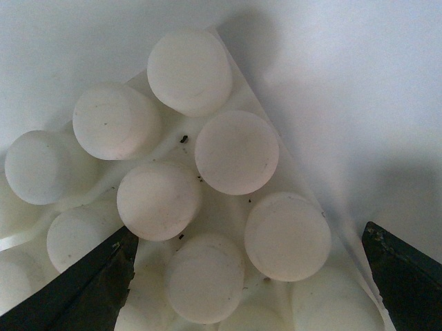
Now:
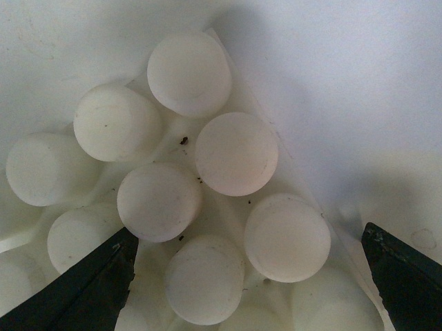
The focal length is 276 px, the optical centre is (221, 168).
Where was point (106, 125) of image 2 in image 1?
moved
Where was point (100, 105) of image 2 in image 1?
moved
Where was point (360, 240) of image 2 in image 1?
on the gripper
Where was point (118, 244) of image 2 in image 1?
on the gripper
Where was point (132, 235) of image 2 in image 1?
on the gripper
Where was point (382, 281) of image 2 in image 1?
on the gripper
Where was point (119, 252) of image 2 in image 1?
on the gripper
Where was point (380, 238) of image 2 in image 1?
on the gripper
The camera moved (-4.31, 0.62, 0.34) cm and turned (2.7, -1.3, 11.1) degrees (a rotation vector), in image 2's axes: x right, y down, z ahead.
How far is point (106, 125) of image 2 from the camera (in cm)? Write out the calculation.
In image 1: it moved, so can't triangulate
Estimated depth ≈ 9.2 cm
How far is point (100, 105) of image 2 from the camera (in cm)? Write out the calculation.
In image 1: it moved, so can't triangulate
Estimated depth ≈ 9.3 cm
